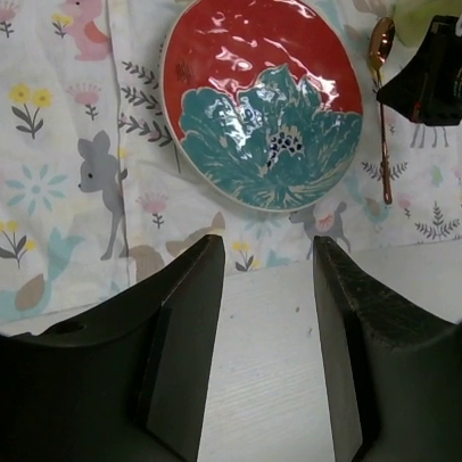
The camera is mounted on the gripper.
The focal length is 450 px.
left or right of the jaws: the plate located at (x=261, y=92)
left
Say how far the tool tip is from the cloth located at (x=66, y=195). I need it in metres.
0.246
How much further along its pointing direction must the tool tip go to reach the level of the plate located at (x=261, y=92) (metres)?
0.263
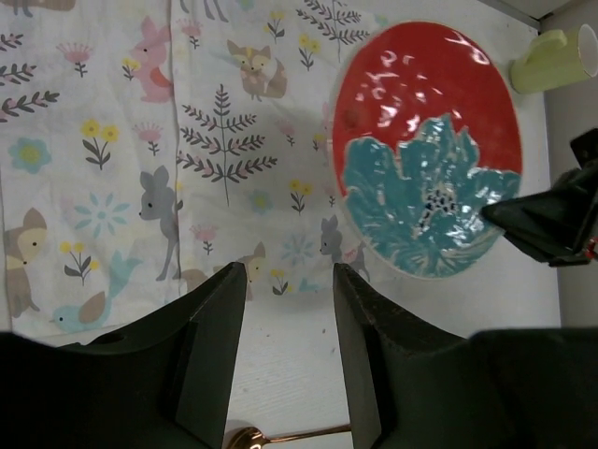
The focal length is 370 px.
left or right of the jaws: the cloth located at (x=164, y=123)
left
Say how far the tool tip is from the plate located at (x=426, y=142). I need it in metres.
0.220
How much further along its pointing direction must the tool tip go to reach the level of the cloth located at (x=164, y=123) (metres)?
0.200
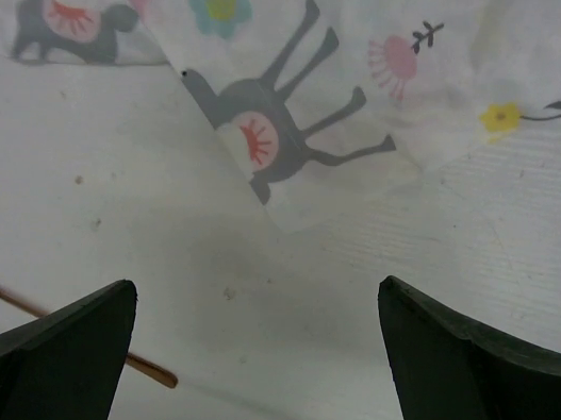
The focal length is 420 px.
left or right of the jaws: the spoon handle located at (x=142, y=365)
left
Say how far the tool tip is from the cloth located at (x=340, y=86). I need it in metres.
0.095
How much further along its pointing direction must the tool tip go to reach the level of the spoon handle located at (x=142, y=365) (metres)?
0.032
